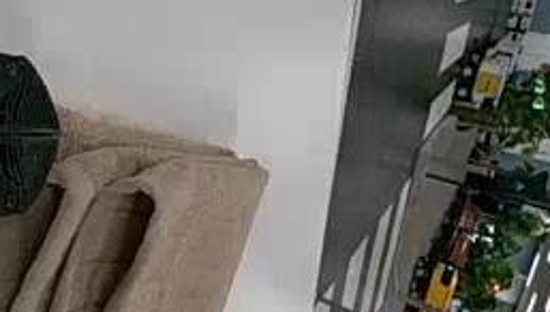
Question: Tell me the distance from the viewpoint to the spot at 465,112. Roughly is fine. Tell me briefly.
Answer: Maybe 9.0 meters.

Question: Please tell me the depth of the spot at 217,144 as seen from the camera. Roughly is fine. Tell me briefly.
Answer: It's roughly 0.4 meters from the lens.

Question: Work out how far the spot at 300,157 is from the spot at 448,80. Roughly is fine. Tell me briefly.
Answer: I'd say 7.6 meters.

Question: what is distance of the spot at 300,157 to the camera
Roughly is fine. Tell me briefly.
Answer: Close to 0.5 meters.

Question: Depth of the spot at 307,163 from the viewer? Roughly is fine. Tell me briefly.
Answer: Close to 0.5 meters.

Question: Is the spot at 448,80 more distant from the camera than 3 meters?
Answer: Yes

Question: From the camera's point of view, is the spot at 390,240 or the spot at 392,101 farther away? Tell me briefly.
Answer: Farther: the spot at 390,240

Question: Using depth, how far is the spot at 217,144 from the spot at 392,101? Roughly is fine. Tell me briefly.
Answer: 4.6 meters

